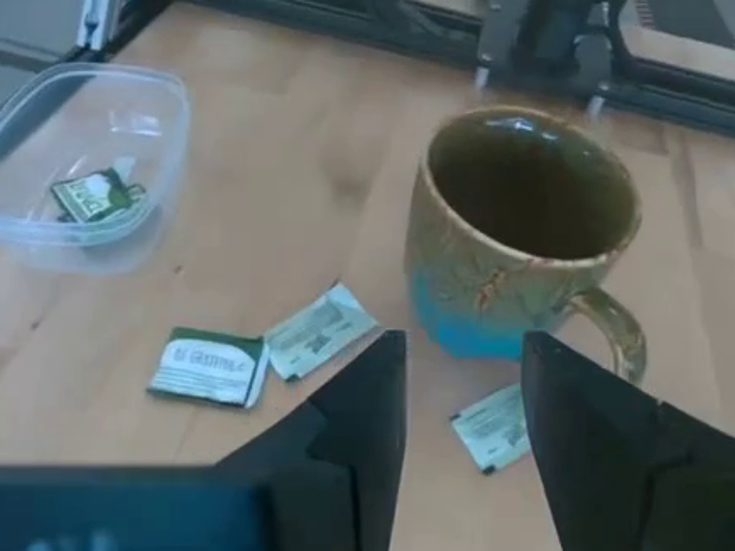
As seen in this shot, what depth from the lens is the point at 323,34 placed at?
20.48 inches

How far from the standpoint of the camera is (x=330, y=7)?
0.52 m

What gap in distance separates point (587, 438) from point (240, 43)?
50.0 centimetres

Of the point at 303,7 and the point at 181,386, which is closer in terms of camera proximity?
the point at 181,386

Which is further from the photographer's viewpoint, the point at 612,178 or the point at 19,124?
the point at 19,124

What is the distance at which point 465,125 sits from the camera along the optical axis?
25.9cm

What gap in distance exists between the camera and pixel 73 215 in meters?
0.34

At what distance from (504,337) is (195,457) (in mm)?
154

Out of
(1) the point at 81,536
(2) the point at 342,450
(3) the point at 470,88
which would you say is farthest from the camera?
(3) the point at 470,88

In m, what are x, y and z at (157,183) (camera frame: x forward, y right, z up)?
(0.367, -0.134, 0.060)

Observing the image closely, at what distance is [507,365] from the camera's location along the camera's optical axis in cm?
30.6

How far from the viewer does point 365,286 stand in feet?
1.09

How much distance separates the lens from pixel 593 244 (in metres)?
0.25

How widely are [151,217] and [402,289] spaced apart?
161mm

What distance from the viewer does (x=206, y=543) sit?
0.04m

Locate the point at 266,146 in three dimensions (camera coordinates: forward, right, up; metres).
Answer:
(0.408, -0.073, 0.094)

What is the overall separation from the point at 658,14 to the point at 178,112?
2.86 meters

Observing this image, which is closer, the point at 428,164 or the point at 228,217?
the point at 428,164

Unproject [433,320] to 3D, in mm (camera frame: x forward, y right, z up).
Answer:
(272, 33, -22)

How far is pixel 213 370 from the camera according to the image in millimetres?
286

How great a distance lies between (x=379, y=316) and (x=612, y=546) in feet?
0.83

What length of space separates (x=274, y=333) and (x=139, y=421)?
78 millimetres

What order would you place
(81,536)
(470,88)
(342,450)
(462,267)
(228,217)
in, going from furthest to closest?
1. (470,88)
2. (228,217)
3. (462,267)
4. (342,450)
5. (81,536)
